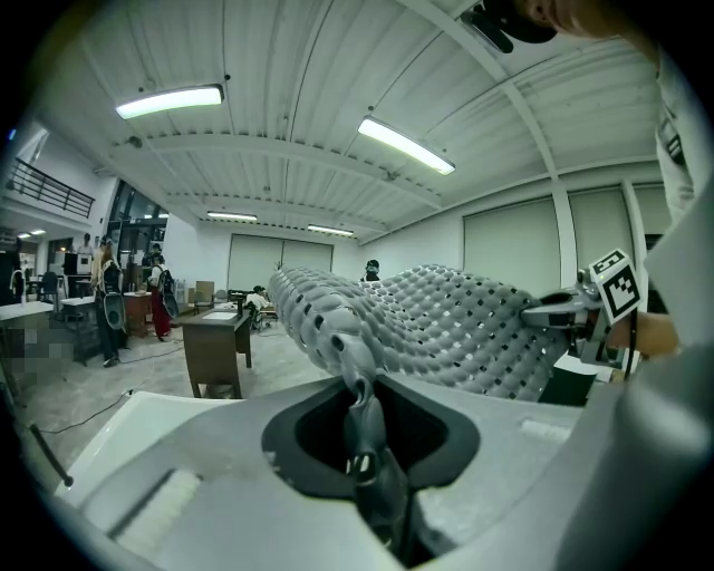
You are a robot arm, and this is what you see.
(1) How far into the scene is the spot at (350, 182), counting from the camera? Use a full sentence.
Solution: The spot at (350, 182) has a depth from the camera of 8.3 ft.
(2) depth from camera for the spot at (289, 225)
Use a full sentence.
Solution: From the viewpoint of this photo, the spot at (289, 225) is 14.0 ft away.
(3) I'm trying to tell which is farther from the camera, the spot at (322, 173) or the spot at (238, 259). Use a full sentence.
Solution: For the spot at (322, 173) versus the spot at (238, 259), the deeper object is the spot at (238, 259).
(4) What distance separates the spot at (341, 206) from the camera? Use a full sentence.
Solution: The spot at (341, 206) sits 11.3 ft from the camera.
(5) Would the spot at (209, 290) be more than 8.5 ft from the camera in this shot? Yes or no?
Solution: yes
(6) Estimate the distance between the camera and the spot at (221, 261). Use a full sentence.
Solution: Looking through the camera, the spot at (221, 261) is about 12.6 ft away.
